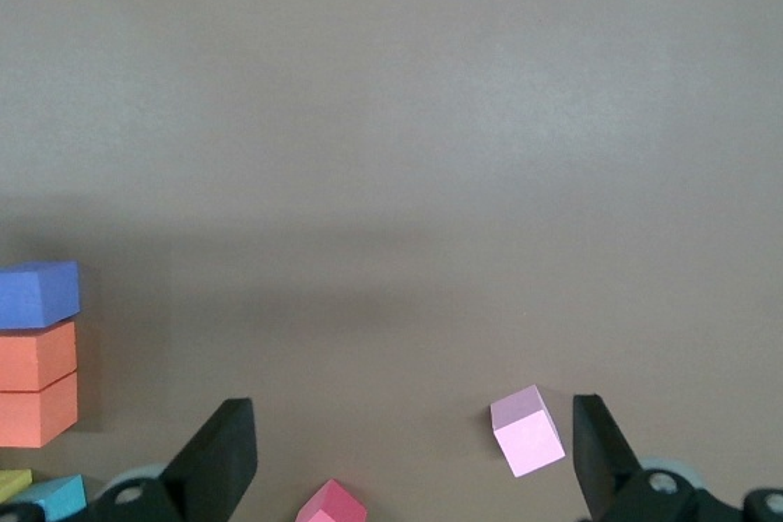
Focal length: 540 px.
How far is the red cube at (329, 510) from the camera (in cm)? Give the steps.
Actual size ~ 7.8 cm
Opposite edges: (301, 510), (367, 510)
Size in pixels = 367 - 301 = 66 px
Depth = focal length * actual size / size in pixels = 540 * 7.8 / 66 = 63.8 cm
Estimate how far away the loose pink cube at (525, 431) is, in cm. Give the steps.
Actual size ~ 6.4 cm
Opposite edges: (498, 444), (551, 419)
Size in pixels = sqrt((551 - 498)**2 + (444 - 419)**2) = 59 px
Depth = focal length * actual size / size in pixels = 540 * 6.4 / 59 = 58.6 cm
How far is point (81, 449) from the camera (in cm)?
65.0
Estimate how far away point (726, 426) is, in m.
0.644
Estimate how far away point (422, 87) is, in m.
0.610
